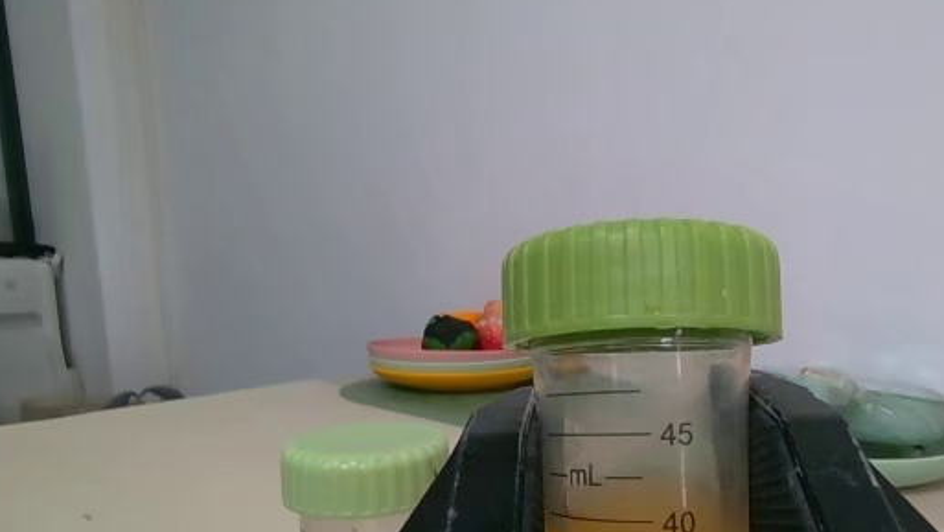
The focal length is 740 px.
1. Measure the green cap at x=656, y=271 for me, longest side. Use centimetres.
3.3 cm.
2. Tell me how wide the green cap at x=656, y=271 is. Use centimetres.
1.2 cm.
